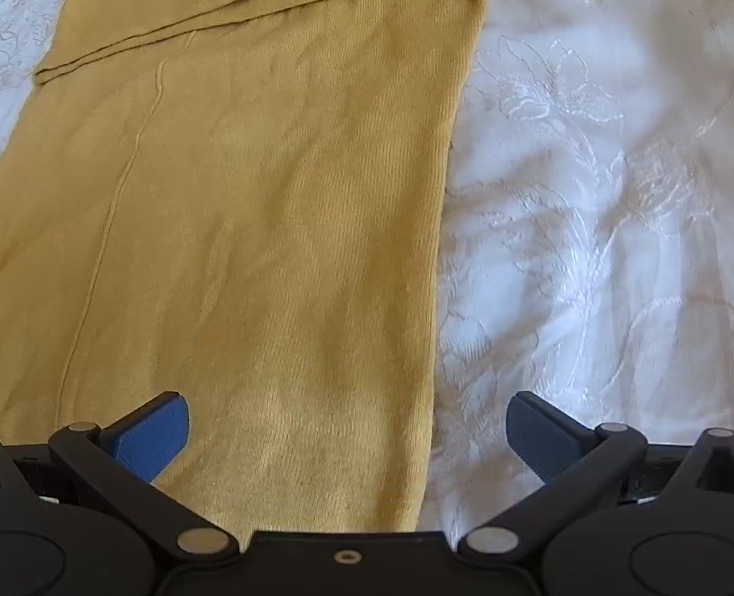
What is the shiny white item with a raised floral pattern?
An embroidered bedspread or similar cloth

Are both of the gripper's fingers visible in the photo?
Yes, both are visible.

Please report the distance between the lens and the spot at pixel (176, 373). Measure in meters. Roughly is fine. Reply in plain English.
Maybe 0.21 meters.

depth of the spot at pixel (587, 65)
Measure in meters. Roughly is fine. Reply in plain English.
About 0.21 meters from the camera.

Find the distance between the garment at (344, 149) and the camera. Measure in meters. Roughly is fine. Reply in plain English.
Around 0.22 meters.

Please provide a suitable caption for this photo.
An open black gripper is positioned above a mustard-yellow ribbed garment lying on white floral fabric.

